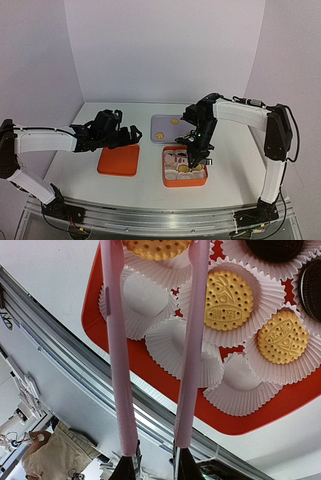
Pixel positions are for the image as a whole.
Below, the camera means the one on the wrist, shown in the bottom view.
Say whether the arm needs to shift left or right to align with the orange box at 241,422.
I'm going with right.
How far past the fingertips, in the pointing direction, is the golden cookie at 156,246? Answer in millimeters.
Something like 55 millimeters.
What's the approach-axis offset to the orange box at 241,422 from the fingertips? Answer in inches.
Still 1.8 inches.
